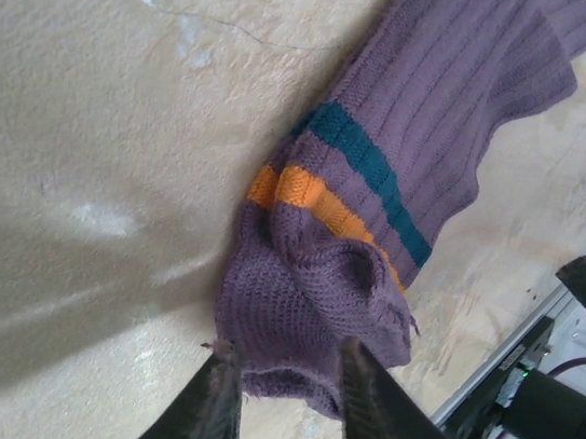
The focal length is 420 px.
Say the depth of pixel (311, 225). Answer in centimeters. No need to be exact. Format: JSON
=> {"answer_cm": 11}
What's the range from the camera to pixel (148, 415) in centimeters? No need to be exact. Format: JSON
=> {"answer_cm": 11}
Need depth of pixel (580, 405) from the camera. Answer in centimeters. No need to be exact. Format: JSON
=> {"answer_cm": 34}
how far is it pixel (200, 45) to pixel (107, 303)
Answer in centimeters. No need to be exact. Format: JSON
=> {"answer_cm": 6}
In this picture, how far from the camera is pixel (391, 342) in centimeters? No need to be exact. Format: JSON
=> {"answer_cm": 13}
